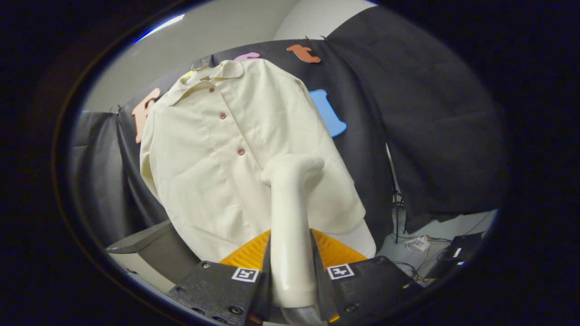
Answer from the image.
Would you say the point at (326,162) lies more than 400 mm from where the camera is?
No.
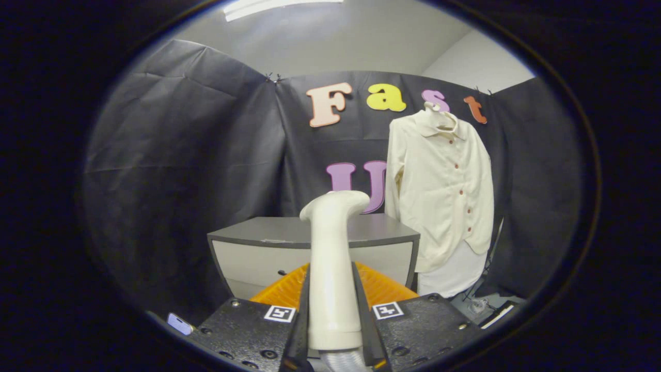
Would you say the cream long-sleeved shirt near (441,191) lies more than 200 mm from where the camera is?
Yes.
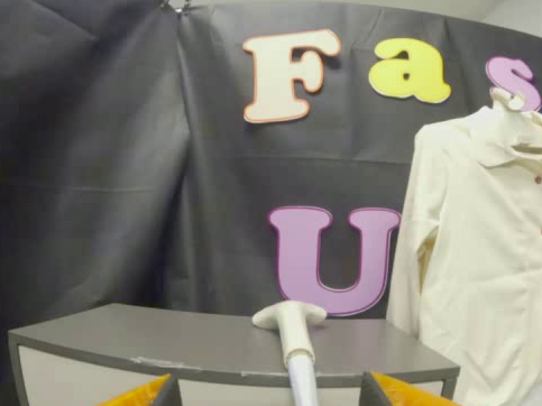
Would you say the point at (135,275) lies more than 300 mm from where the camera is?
Yes.
